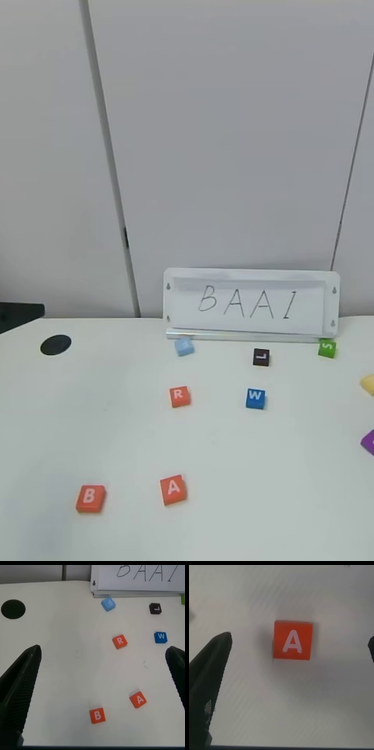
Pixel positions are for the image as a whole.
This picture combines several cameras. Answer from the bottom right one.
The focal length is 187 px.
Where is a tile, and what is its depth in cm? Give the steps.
Position in the image: (293, 640)
Edge pixels: (274, 639), (311, 641)
Apparent size = sqrt((311 - 274)^2 + (641 - 639)^2) = 37 px
Physical size: about 2.9 cm
Distance = focal length * physical size / apparent size = 187 * 2.9 / 37 = 14.7 cm
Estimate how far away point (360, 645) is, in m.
0.161
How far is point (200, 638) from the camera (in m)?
0.155
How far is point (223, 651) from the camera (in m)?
0.110
